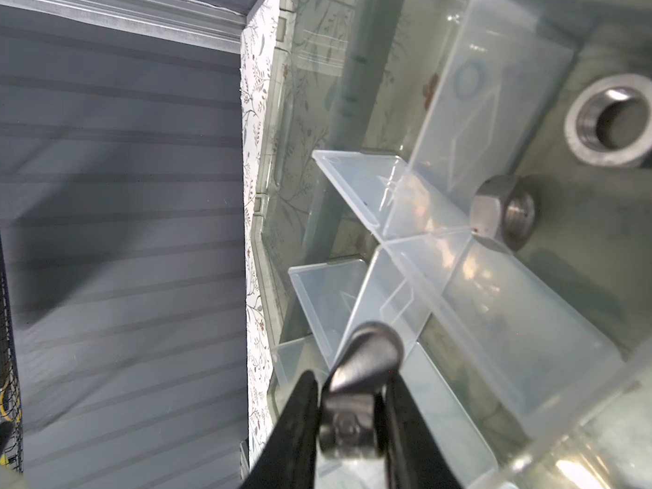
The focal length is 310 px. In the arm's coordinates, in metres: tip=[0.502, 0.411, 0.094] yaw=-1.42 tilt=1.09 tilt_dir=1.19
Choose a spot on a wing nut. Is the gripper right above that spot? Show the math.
Wing nut: at (357, 400)
Spot straight below the gripper: (499, 333)
Error right in the image ~ 0.010 m, ignoring height (the point only appears left of the landing spot because of the viewpoint)
Error up in the image ~ 0.002 m
Image right, in the arm's axes = (cos(yaw), sin(yaw)) = (cos(-1.42), sin(-1.42)) = (0.150, -0.989)
Image up, in the arm's axes = (-sin(yaw), cos(yaw)) = (0.989, 0.150)
Move = error right * image right + error up * image up = 0.010 * (0.150, -0.989) + 0.002 * (0.989, 0.150) = (0.003, -0.010) m
New position = tip + move = (0.502, 0.411) + (0.003, -0.010) = (0.505, 0.401) m
Distance to move = sqrt(0.003**2 + (-0.010)**2) = 0.010 m
Lined up (within 0.02 m)? 0.010 < 0.02, so yes
